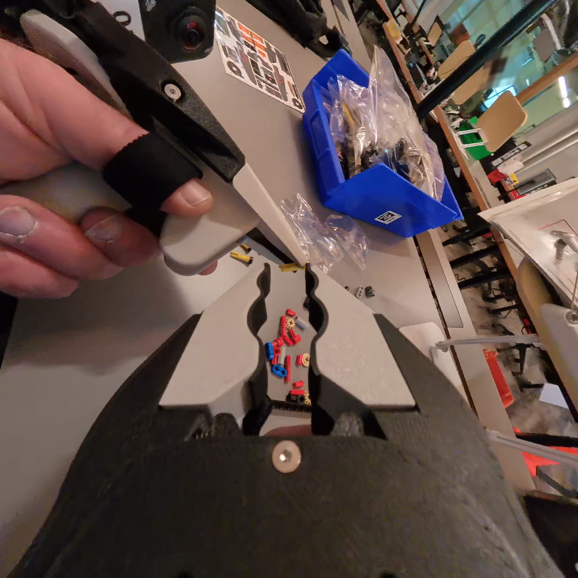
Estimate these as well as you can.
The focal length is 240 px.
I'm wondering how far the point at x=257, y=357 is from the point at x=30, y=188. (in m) 0.120
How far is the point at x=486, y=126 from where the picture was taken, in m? 1.679
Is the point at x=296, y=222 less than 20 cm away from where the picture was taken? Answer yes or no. No.
